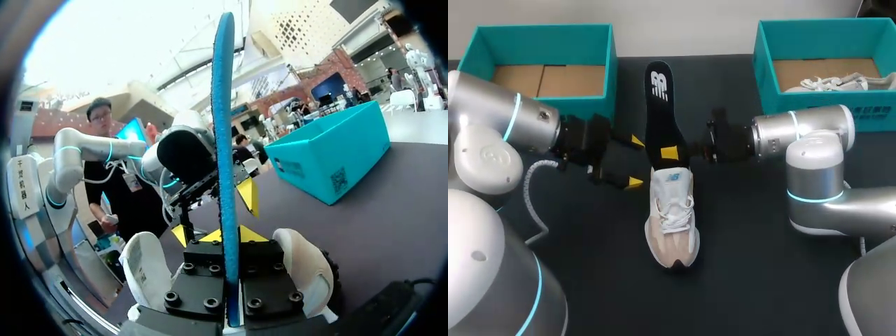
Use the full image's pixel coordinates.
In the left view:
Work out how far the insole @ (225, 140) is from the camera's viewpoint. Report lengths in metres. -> 0.065 metres.
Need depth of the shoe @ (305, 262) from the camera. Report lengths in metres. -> 0.077 metres.
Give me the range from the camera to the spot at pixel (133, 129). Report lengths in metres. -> 1.283 metres.
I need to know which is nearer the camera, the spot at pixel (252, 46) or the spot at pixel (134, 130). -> The spot at pixel (134, 130).
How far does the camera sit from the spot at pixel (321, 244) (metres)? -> 0.181 metres.
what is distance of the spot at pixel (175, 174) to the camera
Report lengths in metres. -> 0.216 metres.
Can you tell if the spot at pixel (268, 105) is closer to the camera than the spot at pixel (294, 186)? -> No.
